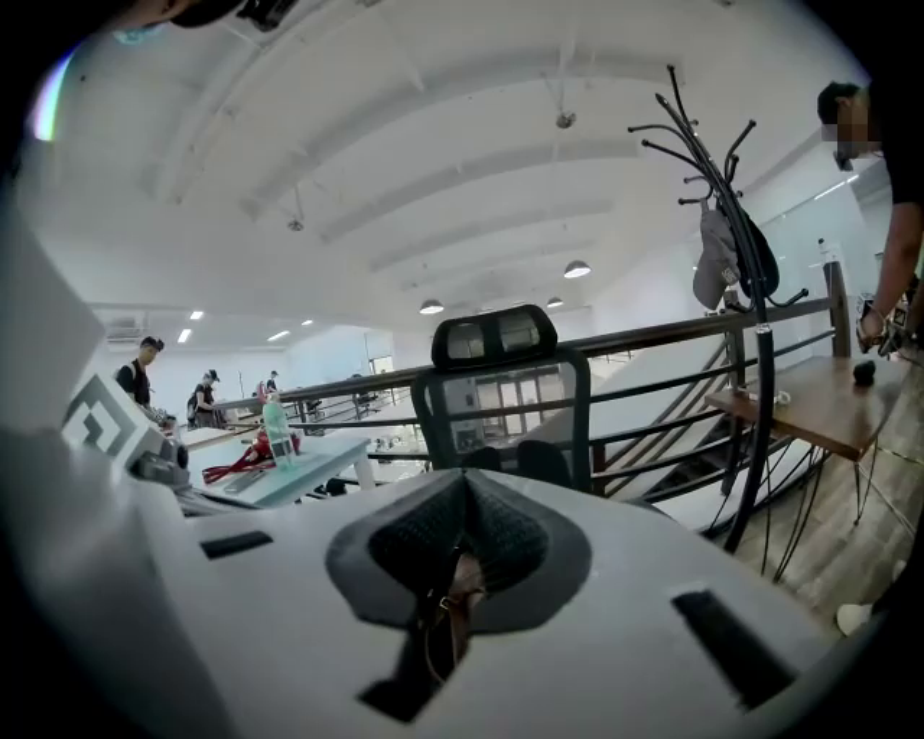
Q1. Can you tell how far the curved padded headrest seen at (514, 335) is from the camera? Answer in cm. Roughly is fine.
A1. around 62 centimetres

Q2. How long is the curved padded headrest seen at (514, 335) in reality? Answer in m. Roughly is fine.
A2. around 0.35 metres

